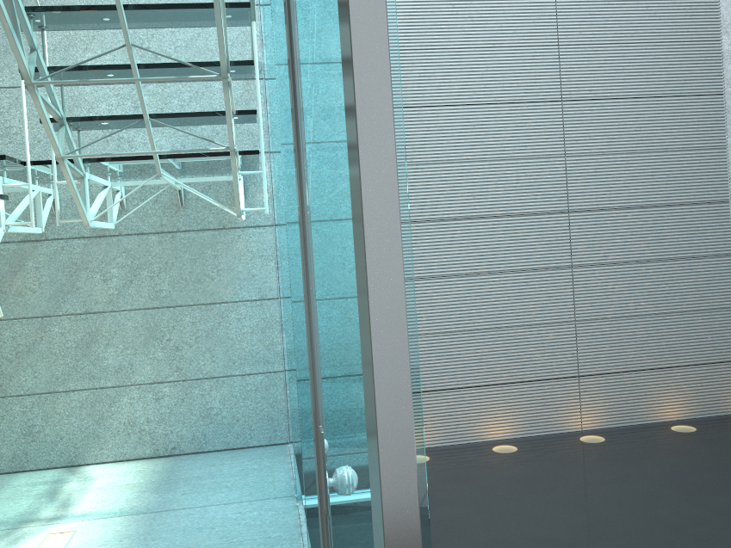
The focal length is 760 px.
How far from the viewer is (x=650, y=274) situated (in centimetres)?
435

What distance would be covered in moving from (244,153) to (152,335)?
1.34m

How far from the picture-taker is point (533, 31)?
418 centimetres

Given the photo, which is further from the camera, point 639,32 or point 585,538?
point 639,32

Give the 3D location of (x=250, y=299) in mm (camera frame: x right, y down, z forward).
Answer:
(-632, 141, 4200)

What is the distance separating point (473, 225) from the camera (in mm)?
4188

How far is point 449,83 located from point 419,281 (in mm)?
1100

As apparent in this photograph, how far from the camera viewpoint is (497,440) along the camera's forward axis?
4.25 m

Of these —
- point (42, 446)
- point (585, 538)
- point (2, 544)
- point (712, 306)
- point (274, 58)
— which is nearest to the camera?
point (274, 58)

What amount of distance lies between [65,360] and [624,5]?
3.64 meters

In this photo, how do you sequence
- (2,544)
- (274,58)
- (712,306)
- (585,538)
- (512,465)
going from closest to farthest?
(274,58) → (585,538) → (2,544) → (512,465) → (712,306)

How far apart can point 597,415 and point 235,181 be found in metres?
2.52

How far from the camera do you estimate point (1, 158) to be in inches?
116

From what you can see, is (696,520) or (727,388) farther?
(727,388)

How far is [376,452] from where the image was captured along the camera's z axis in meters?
0.57

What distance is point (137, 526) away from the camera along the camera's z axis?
3.17m

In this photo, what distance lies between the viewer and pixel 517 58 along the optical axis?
4174mm

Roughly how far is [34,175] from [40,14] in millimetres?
1208

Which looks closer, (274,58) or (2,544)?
(274,58)

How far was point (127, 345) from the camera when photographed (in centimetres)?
412

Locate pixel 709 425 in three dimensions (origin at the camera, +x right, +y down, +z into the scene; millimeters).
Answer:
(1920, 844, 4258)

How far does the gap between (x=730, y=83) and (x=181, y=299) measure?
3.48 m

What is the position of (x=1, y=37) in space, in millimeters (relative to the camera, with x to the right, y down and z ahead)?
(-1898, -1235, 3965)
